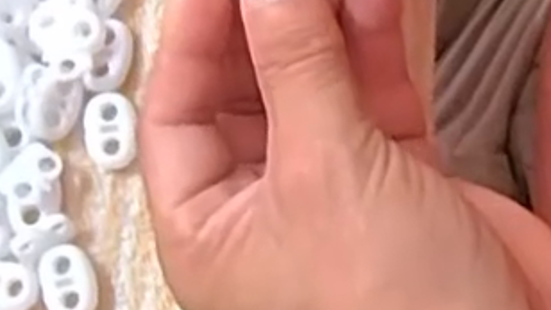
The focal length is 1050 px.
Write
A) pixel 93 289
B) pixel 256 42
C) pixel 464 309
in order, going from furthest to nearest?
pixel 93 289 > pixel 256 42 > pixel 464 309

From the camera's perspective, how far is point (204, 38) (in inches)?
10.47

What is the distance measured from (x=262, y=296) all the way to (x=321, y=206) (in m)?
0.029

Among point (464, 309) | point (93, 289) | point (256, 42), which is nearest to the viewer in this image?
point (464, 309)

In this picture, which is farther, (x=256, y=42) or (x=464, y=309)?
(x=256, y=42)

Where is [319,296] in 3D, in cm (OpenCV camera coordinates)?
(1.0, 3.1, 23.3)

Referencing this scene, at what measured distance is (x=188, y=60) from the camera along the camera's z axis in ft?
0.871

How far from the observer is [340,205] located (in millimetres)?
229

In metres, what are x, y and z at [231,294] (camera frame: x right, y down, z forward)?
(-0.010, 0.033, 0.252)

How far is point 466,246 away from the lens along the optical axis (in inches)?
8.99

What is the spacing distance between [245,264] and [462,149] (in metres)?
0.143

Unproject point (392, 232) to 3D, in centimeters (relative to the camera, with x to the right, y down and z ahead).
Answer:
(2.5, 1.7, 22.7)

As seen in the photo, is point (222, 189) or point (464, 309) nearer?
point (464, 309)

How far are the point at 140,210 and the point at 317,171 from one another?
93 mm

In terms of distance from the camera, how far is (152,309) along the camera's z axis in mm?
303

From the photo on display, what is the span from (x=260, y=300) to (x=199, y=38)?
6.8cm

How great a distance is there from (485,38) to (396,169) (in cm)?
18.3

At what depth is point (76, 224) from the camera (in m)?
0.311

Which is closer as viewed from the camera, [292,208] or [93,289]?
[292,208]

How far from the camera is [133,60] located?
318 millimetres

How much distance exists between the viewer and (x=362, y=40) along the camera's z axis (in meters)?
0.270

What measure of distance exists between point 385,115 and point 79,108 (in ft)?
0.308

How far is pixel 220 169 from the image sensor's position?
0.872 ft
